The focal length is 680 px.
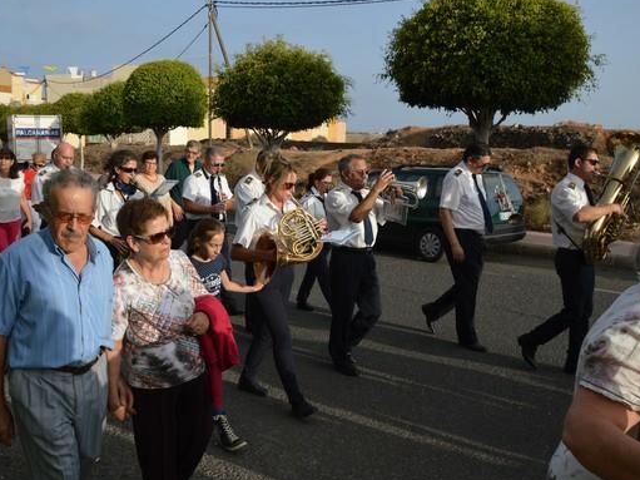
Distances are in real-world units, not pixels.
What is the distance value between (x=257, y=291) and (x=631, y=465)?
119 inches

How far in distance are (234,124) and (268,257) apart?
2311cm

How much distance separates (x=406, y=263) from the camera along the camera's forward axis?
10820 millimetres

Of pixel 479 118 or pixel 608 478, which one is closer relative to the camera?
pixel 608 478

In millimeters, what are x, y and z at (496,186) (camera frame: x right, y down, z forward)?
(2850, -869, 11067)

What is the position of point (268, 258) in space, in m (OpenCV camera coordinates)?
(-0.33, 0.12, 4.33)

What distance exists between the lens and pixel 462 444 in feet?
13.7

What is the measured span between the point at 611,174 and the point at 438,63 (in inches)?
561

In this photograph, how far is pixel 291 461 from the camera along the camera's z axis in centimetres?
390

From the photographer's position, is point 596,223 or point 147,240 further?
point 596,223

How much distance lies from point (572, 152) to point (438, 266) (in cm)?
547

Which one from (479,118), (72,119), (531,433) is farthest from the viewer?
(72,119)

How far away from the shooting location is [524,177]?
17.8 meters

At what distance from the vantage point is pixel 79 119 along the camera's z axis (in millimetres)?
50003

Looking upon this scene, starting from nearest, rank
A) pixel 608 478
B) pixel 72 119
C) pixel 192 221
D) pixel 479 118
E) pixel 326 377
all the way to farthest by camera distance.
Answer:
1. pixel 608 478
2. pixel 326 377
3. pixel 192 221
4. pixel 479 118
5. pixel 72 119

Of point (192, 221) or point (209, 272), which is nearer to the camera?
point (209, 272)

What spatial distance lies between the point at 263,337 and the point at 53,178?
8.02 feet

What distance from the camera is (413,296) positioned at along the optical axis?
27.2 ft

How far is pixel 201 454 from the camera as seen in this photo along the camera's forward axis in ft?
10.2

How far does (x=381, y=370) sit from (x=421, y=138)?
27.7 m

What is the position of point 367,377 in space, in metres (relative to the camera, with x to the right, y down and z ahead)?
(0.37, 1.08, 5.34)

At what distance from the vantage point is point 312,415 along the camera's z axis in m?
4.56

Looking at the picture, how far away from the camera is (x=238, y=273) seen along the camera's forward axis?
31.6 feet
